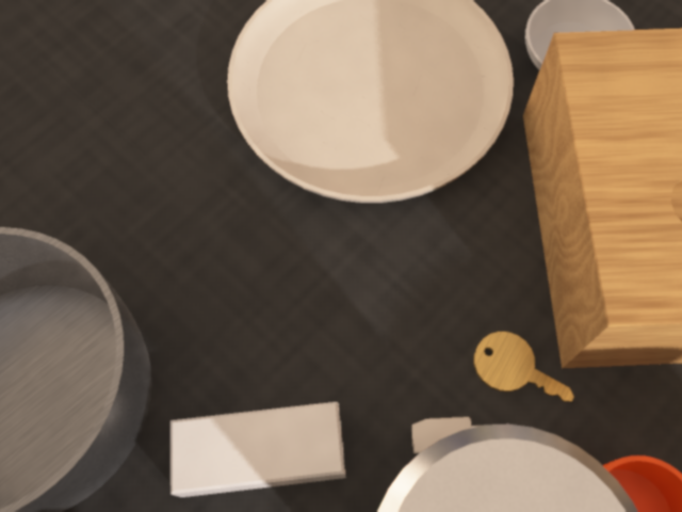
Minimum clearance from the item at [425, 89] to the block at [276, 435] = 9.0 centimeters
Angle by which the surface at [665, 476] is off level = 89°
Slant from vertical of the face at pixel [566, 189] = 0°
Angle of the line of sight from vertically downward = 23°
